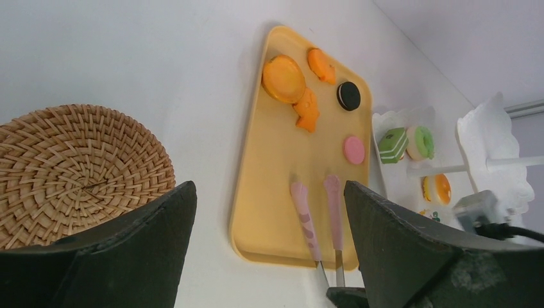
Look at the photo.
Query: With respect to the image's vertical axis, is the green cake slice located at column 393, row 142 displaced down or up from the black round located at column 348, row 95?
[1] up [2] down
Result: 2
Query: Please indicate whether the gripper jaws are to the right or left of the pink round located at column 354, row 147 in the image.
[1] left [2] right
Result: 1
Query: Against the pink round located at column 354, row 147, is the black round located at column 348, row 95 down or up in the picture?
[1] down [2] up
Result: 2
Query: In the direction the gripper is pointing, would moving 100 millimetres take the fingertips beyond the green cake slice located at column 393, row 142?
[1] Yes [2] No
Result: 2
Query: Which sideways move, left or right, gets the gripper away from the green cake slice located at column 393, row 142?
[1] right [2] left
Result: 2
